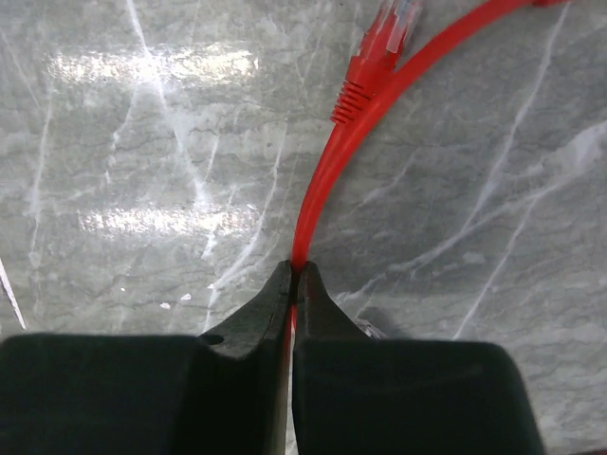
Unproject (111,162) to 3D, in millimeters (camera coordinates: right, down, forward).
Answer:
(-75, -24, 139)

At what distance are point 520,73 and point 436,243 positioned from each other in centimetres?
6.6

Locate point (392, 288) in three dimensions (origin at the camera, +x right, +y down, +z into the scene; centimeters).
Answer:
(3.4, 2.7, 15.7)

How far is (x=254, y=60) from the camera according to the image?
0.124m

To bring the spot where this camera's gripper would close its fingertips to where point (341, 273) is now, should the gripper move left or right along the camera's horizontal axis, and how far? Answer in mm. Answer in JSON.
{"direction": "right", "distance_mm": 18}

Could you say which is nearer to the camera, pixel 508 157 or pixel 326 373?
pixel 326 373

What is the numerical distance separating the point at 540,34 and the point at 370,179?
71mm

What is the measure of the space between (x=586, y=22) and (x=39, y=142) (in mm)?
192

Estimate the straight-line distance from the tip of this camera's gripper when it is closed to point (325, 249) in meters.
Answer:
0.014

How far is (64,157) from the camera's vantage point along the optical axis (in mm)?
139

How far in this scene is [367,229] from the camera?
0.482 ft

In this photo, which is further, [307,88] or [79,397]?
[307,88]

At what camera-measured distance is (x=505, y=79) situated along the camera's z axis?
0.124 meters

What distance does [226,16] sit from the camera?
11.9 centimetres

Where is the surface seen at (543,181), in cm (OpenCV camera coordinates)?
(8.7, -1.6, 13.8)

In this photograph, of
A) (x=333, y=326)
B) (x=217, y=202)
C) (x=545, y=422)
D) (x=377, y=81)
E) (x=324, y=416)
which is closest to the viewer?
(x=324, y=416)

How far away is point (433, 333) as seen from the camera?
0.166 m

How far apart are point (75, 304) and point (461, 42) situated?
0.186 m

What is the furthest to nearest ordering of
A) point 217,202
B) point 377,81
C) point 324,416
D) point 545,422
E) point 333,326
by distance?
point 545,422, point 217,202, point 377,81, point 333,326, point 324,416

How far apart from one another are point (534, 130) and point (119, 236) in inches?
6.40

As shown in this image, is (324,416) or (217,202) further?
(217,202)

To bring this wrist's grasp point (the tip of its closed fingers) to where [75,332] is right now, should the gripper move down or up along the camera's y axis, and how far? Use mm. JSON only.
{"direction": "down", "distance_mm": 31}

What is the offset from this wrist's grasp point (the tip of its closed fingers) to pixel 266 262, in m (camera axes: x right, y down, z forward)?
(-0.013, -0.003, 0.004)

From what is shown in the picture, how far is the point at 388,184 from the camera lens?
14.0 cm

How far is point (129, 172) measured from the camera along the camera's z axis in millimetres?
140

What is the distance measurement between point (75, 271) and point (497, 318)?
0.602ft

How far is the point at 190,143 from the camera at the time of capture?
135 millimetres
